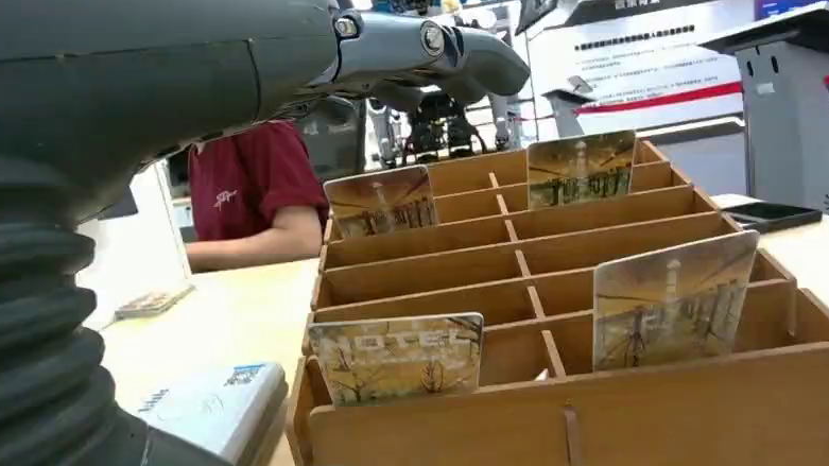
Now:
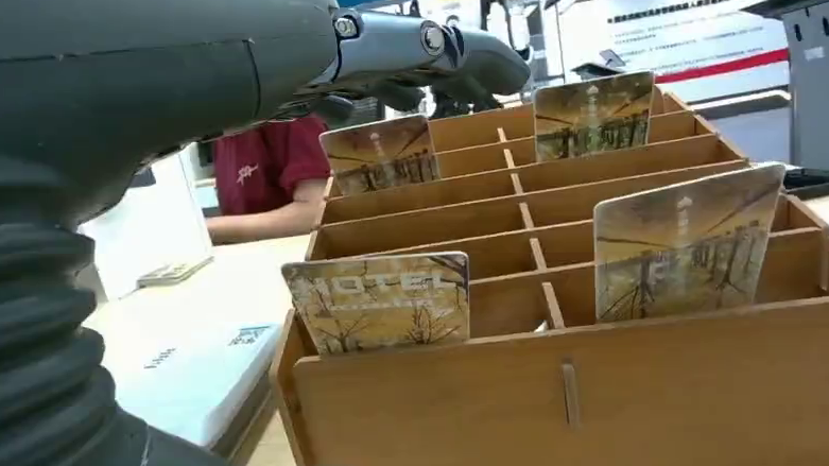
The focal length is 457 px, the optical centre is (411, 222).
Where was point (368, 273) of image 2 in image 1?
[390, 332]
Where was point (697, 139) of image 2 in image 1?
[674, 190]
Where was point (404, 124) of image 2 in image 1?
[404, 175]
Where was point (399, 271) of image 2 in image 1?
[418, 330]
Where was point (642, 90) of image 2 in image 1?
[626, 146]
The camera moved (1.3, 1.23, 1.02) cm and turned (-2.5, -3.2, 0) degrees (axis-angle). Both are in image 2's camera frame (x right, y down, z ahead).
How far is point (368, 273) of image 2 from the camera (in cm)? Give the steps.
Match in image 1: (390, 332)
Lens distortion: small
With the camera's turn undone = (390, 332) rotated by (2.5, 3.2, 0) degrees = (416, 311)
Shift in x = 416 − 368 = 48 px
Pixels from centre = 416 − 411 = 5 px
Depth = (focal length × move right − pixels from centre × move ahead) / shift = (457 × 1.3 − 5 × 1.02) / 48 = (594.1 − 5.1) / 48 = 589 / 48 = 12.3 cm
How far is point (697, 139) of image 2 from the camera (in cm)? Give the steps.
Match in image 1: (674, 190)
Lens distortion: small
With the camera's turn undone = (674, 190) rotated by (2.5, 3.2, 0) degrees = (710, 168)
Shift in y = 168 − 139 = 29 px
Pixels from centre = 168 − 222 = -54 px
Depth = (focal length × move down − pixels from centre × move ahead) / shift = (457 × 1.23 − (-54) × 1.02) / 29 = (562.11 − (-55.08)) / 29 = 617.19 / 29 = 21.3 cm
